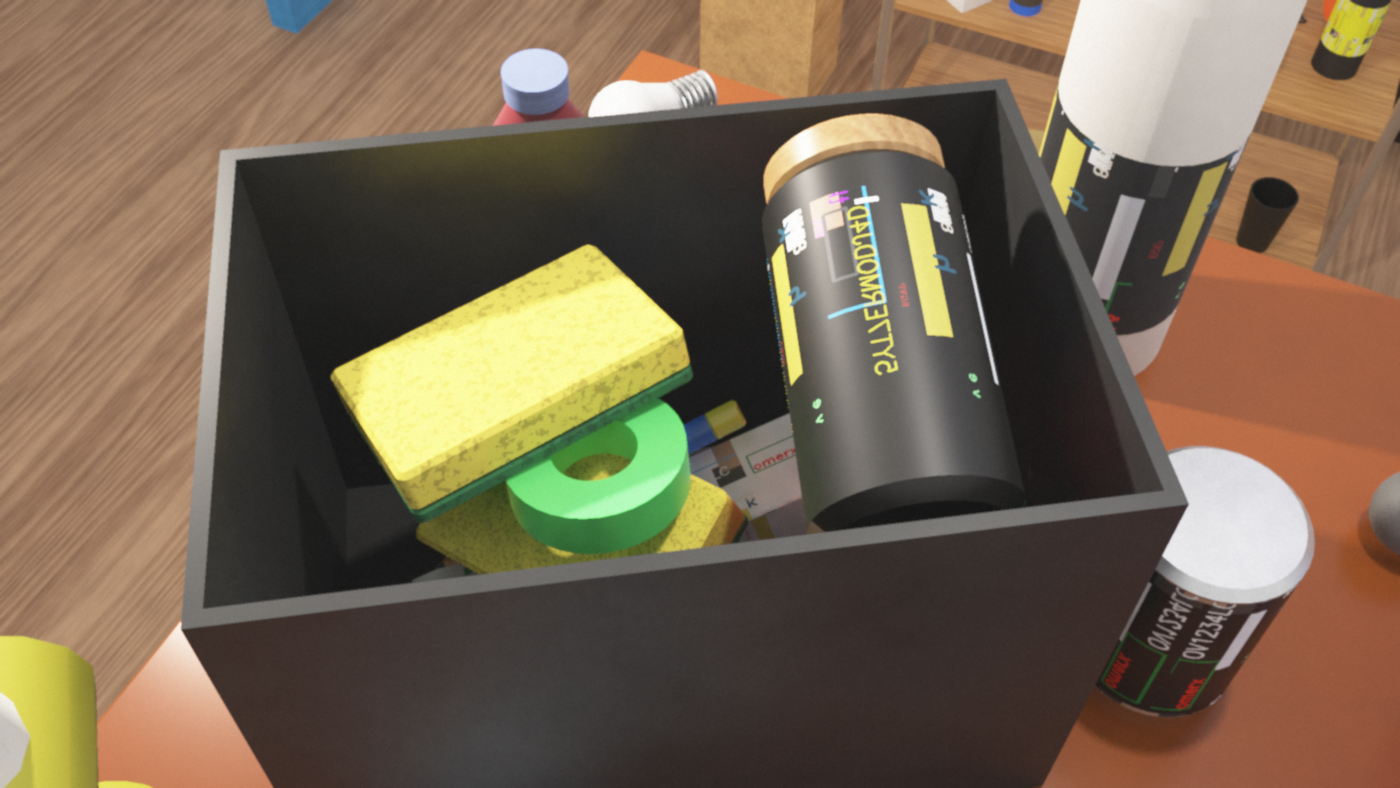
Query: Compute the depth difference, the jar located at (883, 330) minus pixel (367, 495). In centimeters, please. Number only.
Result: -23.1
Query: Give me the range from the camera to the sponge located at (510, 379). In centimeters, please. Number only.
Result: 50.1
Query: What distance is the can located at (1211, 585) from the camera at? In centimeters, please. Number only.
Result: 53.9
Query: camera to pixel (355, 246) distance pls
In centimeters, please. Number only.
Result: 56.1
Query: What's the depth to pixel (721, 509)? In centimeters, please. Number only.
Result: 51.9
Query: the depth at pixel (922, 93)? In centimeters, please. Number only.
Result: 54.4
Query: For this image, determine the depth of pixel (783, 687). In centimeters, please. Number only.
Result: 48.9
